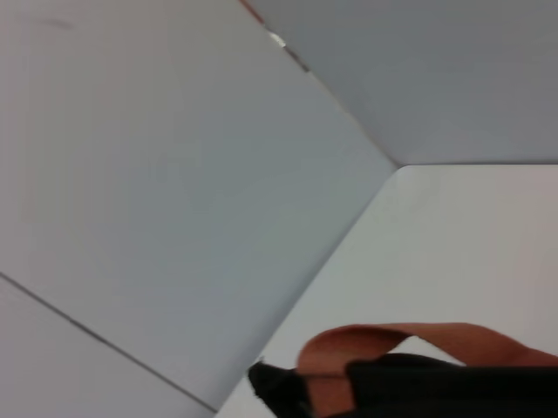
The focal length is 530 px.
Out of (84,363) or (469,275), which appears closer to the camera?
(469,275)

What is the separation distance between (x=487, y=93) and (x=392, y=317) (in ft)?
0.777

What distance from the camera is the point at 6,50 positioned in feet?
1.808

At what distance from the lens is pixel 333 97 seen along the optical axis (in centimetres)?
69.8

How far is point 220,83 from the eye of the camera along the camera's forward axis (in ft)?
2.112

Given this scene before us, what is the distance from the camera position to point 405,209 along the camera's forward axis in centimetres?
65.9

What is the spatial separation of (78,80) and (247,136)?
203 mm

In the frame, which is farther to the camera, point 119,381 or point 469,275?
point 119,381

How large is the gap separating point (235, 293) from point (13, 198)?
280 millimetres

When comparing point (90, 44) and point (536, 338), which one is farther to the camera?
point (90, 44)

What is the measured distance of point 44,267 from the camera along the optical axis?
0.588 m

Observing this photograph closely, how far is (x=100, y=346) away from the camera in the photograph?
0.621m

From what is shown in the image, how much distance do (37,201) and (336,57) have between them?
0.371m

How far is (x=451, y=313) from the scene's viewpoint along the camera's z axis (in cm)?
48.0

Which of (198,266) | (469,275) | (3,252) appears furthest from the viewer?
(198,266)

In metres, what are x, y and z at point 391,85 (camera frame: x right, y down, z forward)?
(0.119, -0.140, 0.595)

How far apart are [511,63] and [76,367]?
552 mm

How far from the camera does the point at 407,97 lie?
59.4cm

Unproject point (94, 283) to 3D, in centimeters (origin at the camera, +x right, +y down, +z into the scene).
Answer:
(-21.9, 8.4, 61.1)

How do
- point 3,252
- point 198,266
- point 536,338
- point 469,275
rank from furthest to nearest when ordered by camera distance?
1. point 198,266
2. point 3,252
3. point 469,275
4. point 536,338

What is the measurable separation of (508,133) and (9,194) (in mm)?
521

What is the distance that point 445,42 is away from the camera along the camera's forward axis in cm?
47.9

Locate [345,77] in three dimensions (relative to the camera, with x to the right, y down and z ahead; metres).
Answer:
(0.074, -0.160, 0.641)
